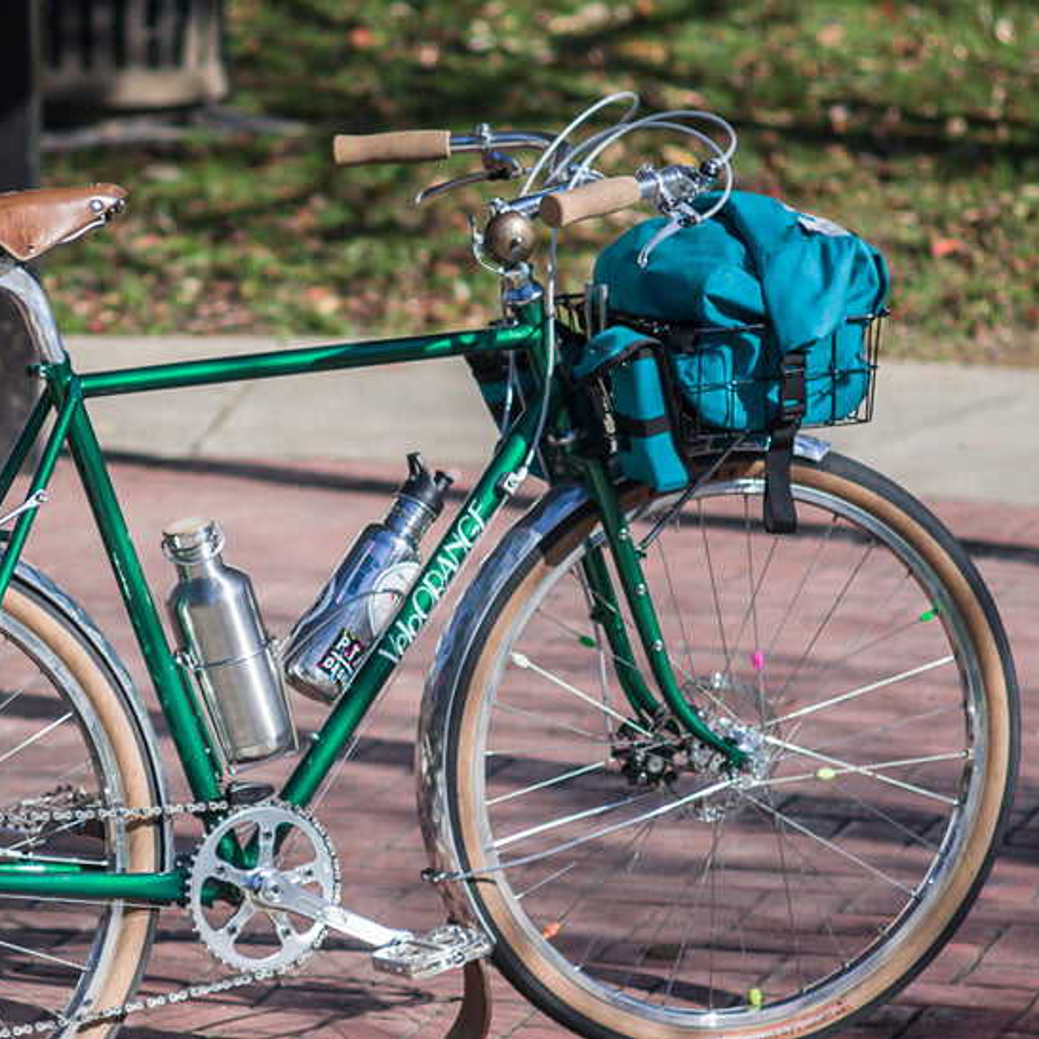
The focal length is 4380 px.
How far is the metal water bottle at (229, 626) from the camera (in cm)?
670.3
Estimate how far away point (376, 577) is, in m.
6.883
